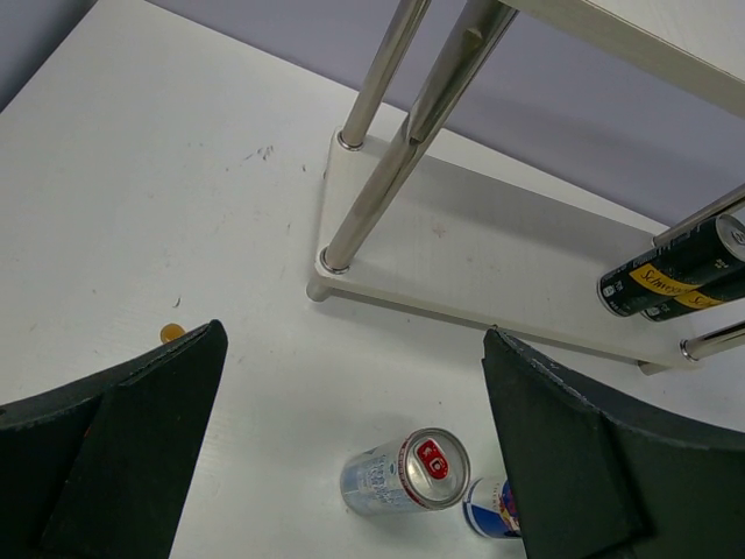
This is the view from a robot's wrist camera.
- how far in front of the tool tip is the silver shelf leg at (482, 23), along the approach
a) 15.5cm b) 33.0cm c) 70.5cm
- a) 15.5cm
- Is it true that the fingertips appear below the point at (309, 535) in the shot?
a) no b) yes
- a) no
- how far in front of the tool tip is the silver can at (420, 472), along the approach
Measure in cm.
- 1.3cm
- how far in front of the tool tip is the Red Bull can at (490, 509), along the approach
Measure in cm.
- 1.9cm
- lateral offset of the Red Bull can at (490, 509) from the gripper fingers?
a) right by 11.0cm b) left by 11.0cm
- a) right by 11.0cm
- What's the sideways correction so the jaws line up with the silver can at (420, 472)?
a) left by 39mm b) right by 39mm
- b) right by 39mm
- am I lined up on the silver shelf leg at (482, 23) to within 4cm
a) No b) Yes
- a) No
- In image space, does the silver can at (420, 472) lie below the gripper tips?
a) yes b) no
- a) yes
